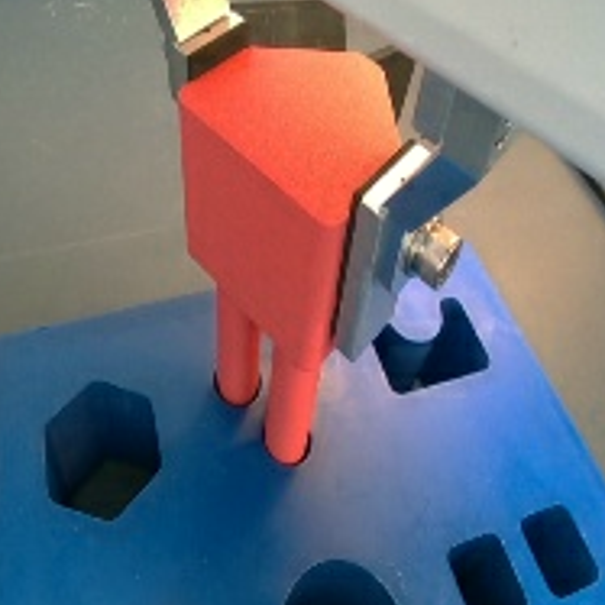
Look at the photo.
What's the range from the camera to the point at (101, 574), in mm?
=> 154 millimeters.
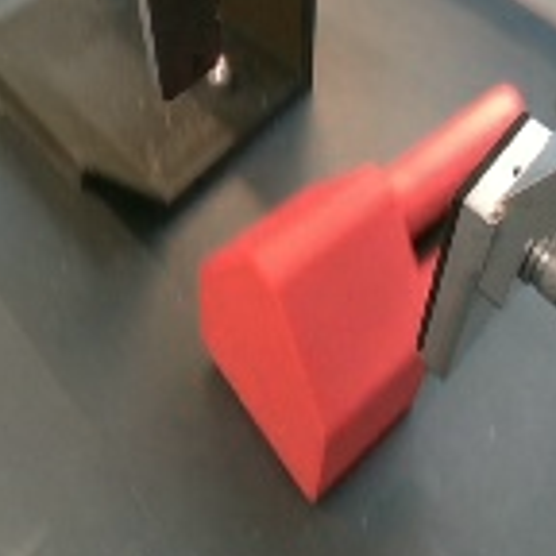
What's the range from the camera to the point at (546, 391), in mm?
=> 181 millimeters.
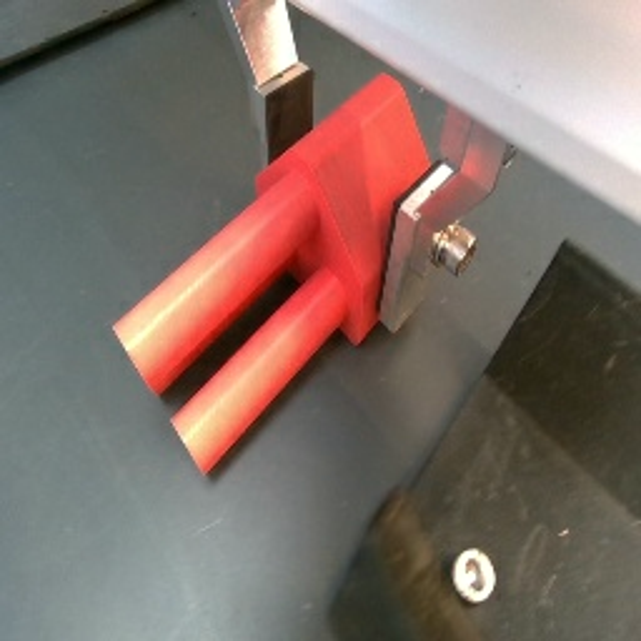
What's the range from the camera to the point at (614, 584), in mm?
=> 105 millimeters.
